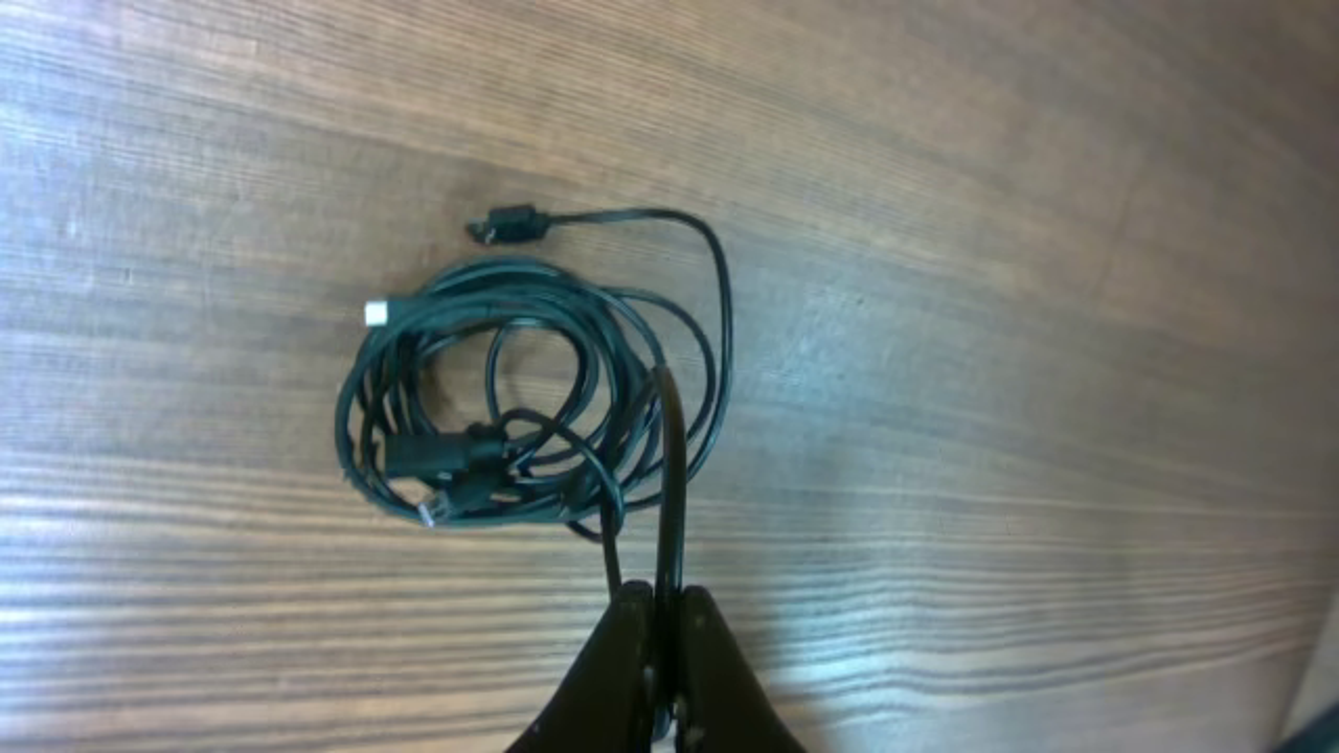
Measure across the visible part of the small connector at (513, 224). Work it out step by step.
Actual size: about 3.0 cm
Edge pixels: (467, 224), (549, 224)
Size in the image = 549 - 467 = 82 px
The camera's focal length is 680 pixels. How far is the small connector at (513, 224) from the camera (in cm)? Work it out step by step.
Distance from the camera = focal length * actual size / size in the image = 680 * 3.0 / 82 = 24.9 cm
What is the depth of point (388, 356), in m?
0.239
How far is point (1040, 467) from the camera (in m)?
0.420
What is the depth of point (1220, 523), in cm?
52.8
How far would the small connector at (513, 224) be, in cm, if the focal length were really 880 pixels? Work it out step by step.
Distance from the camera = focal length * actual size / size in the image = 880 * 3.0 / 82 = 32.2 cm
